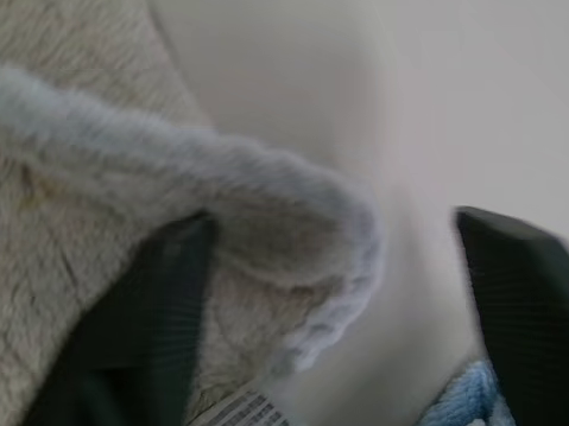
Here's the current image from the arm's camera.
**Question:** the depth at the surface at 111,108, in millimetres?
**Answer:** Depth: 79 mm.

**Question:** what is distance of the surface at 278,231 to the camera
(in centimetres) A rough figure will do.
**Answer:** 10 cm, roughly.

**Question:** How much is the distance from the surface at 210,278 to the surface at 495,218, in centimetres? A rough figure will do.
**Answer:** Approximately 6 cm.

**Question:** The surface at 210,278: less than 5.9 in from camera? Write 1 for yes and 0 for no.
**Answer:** 1

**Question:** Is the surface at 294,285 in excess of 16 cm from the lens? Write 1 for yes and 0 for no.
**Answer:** 0

